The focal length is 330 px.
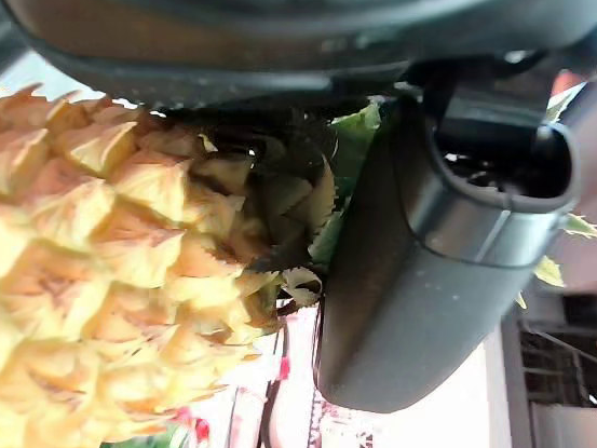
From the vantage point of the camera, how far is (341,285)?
7.6 cm

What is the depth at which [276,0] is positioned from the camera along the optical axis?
42 mm

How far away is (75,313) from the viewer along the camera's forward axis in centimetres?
7.7

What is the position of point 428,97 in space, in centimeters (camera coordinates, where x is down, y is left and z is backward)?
(-2.2, -2.2, -5.6)

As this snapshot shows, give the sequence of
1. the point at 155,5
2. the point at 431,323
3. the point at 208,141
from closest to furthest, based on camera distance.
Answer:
the point at 155,5 → the point at 431,323 → the point at 208,141

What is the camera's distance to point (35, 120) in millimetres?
84

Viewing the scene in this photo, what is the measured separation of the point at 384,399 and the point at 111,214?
0.267ft

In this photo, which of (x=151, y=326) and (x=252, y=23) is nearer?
(x=252, y=23)

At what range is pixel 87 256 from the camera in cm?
7.8

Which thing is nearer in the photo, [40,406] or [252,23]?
[252,23]

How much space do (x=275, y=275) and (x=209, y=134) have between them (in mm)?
40

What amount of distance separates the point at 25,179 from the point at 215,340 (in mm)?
58

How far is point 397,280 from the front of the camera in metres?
0.059

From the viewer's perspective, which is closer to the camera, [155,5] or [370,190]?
[155,5]

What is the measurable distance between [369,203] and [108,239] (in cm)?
6.0

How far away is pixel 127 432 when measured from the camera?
0.091 m

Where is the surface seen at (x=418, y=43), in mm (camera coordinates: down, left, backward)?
(-26, -17, -47)

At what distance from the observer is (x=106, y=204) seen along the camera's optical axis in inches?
3.06

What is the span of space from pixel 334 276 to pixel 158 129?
0.189 ft

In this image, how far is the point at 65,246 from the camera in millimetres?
77

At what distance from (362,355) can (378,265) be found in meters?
0.024

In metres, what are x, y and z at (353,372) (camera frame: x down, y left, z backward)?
(0.035, -0.013, -0.077)

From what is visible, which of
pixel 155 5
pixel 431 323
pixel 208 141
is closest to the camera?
pixel 155 5
